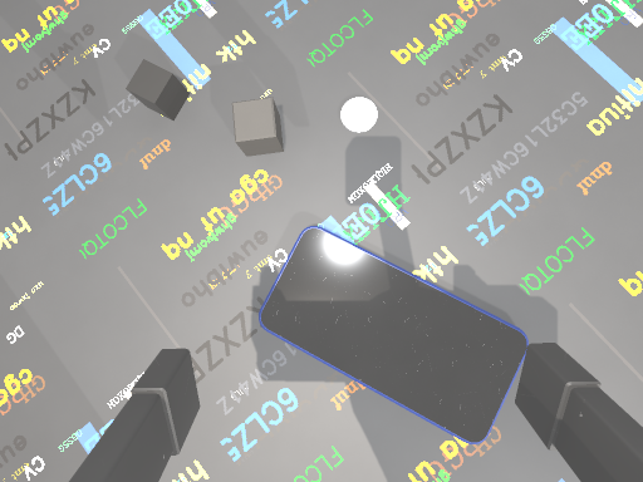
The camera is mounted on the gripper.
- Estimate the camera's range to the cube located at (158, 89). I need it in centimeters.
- 19.9cm.
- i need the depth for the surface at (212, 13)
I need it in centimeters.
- 22.8cm.
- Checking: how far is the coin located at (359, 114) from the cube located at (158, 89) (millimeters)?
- 131mm.
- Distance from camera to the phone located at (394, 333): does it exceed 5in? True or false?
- True.
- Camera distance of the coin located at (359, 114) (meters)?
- 0.211m.
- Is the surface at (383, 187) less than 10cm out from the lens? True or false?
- False.
